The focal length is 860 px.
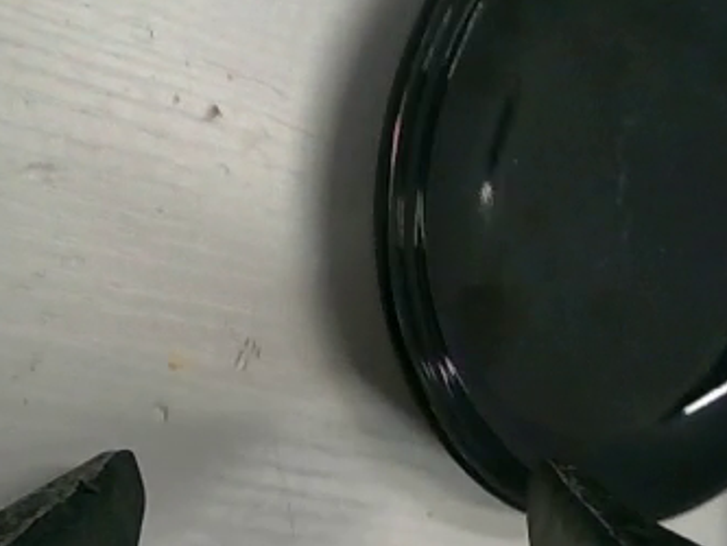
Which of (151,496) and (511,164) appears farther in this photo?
(511,164)

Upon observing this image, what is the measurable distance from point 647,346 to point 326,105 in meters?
0.10

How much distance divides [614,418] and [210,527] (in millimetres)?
100

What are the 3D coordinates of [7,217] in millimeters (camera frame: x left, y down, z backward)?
(59, -9, -144)

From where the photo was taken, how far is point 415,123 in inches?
6.52

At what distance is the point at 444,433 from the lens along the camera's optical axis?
0.17m

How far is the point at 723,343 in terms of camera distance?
0.22 meters

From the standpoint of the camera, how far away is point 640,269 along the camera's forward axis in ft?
0.68

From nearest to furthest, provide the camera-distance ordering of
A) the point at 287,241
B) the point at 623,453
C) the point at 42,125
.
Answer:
the point at 42,125, the point at 287,241, the point at 623,453

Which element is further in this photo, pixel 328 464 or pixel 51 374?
pixel 328 464

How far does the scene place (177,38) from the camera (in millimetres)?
154

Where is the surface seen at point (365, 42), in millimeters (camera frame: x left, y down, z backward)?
(0, -44, -171)

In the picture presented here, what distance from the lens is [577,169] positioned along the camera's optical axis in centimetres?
19.3

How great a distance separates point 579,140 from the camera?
0.631ft

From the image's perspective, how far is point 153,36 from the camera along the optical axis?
0.15 meters

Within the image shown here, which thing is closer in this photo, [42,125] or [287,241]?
[42,125]

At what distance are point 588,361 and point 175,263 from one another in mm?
100

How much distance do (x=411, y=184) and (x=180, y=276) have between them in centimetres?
4.6

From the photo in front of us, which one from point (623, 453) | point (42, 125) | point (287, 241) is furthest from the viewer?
point (623, 453)

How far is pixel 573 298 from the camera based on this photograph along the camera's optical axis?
0.20 m

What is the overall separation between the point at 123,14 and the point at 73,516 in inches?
3.31

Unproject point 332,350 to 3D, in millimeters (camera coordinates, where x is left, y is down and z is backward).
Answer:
(6, 16, -175)
